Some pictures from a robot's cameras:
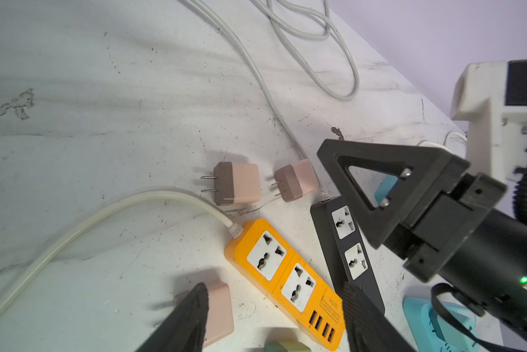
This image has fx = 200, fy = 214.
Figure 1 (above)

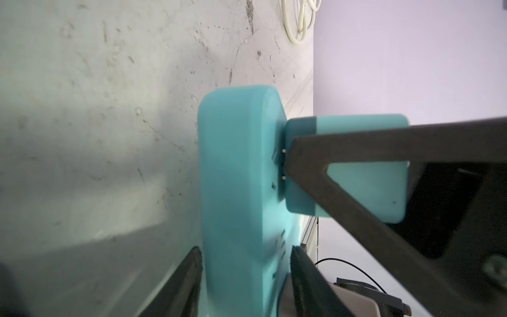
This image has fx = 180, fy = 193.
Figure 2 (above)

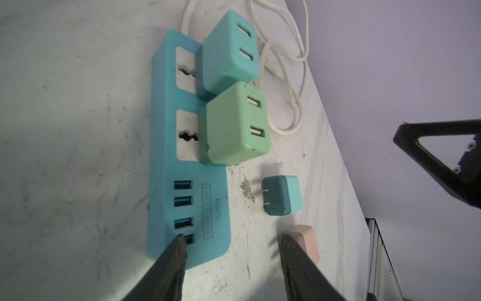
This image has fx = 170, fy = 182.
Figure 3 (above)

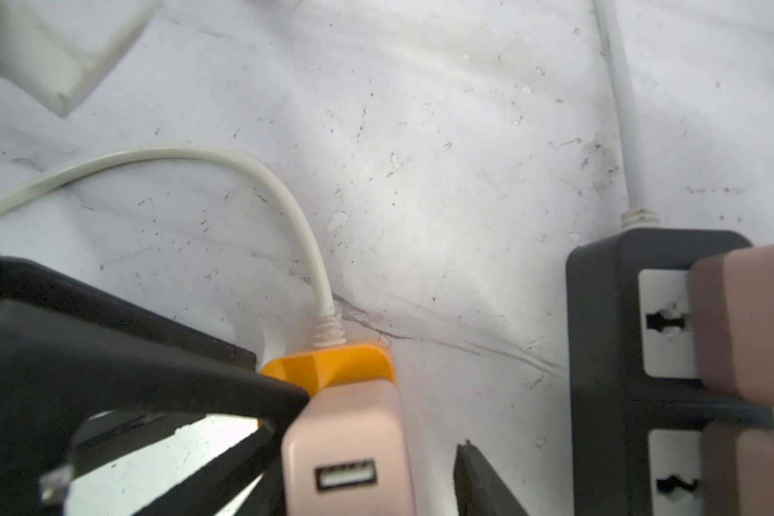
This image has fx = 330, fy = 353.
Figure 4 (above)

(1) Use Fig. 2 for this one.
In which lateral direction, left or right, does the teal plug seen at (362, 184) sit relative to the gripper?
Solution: right
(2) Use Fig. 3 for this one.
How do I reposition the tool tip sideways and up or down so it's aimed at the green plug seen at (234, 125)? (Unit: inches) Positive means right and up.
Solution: 0.0, 2.2
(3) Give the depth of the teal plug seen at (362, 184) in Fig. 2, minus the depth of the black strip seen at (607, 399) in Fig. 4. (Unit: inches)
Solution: -1.9
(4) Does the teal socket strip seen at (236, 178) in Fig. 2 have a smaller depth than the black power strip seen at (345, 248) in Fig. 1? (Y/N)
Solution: Y.
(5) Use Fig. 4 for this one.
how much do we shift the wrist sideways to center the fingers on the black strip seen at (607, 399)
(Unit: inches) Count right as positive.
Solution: 3.3
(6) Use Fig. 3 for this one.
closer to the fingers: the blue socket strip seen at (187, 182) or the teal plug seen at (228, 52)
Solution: blue socket strip
